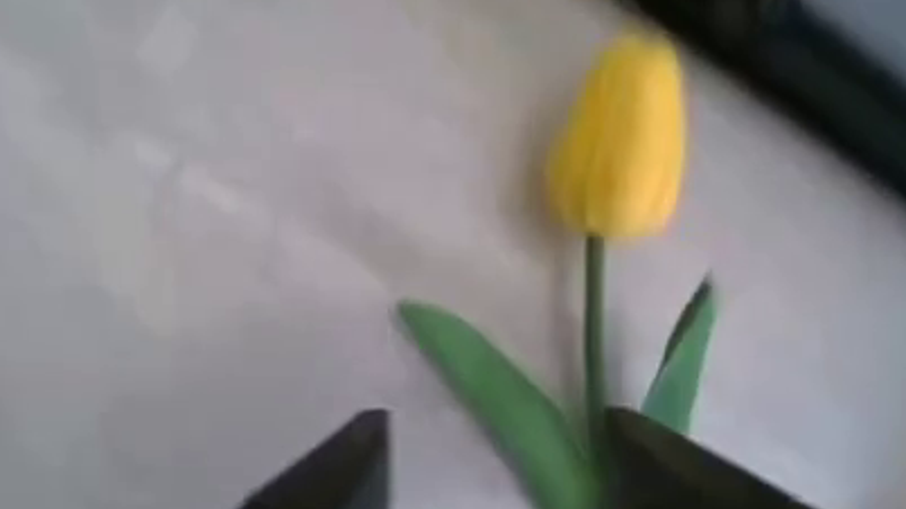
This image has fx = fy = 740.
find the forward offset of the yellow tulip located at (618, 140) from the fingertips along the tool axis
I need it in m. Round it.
It's 0.11 m.
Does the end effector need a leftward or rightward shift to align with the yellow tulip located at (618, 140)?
That's right.
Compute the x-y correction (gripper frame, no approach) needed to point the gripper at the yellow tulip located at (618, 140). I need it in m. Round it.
The gripper should go 0.04 m to the right and 0.04 m up.
